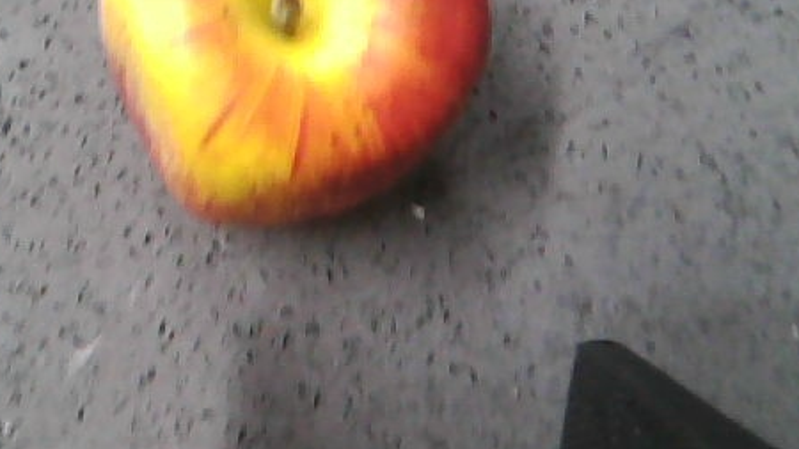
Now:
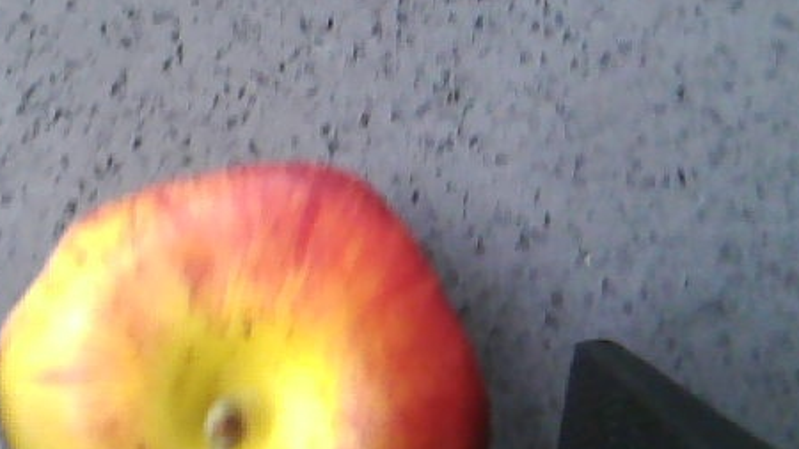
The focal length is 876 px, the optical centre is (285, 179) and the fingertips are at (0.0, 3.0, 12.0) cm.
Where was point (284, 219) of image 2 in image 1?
out of view
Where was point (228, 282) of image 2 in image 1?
out of view
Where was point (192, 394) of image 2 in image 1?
out of view
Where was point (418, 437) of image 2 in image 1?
[435, 4]
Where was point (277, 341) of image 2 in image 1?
out of view
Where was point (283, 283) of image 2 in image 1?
out of view
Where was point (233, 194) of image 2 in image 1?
out of view
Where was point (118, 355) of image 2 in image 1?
out of view
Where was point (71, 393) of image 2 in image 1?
out of view
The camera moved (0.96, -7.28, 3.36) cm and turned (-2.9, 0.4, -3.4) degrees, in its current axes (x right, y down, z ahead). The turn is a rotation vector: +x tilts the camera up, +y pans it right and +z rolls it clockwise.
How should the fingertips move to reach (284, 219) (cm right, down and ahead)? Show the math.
In image 1: out of view, so can't triangulate
Estimated depth ≈ 12.4 cm
Right of the camera = (x − centre x) × depth / focal length = (284 − 285) × 12.4 / 876 = 0.0 cm
Down from the camera = (y − centre y) × depth / focal length = (219 − 179) × 12.4 / 876 = 0.6 cm
Offset = (right, down, depth) − fingertips = (0.0, 0.6, 12.4) − (0.0, 3.0, 12.0) = (0.0, -2.4, 0.4) cm
If I closed now, would that point be between the fingertips? no
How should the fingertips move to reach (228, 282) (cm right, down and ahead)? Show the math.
In image 1: out of view, so can't triangulate
Estimated depth ≈ 12.1 cm
Right of the camera = (x − centre x) × depth / focal length = (228 − 285) × 12.1 / 876 = -0.8 cm
Down from the camera = (y − centre y) × depth / focal length = (282 − 179) × 12.1 / 876 = 1.4 cm
Offset = (right, down, depth) − fingertips = (-0.8, 1.4, 12.1) − (0.0, 3.0, 12.0) = (-0.8, -1.6, 0.1) cm
If I closed now, would that point be between the fingertips? maybe
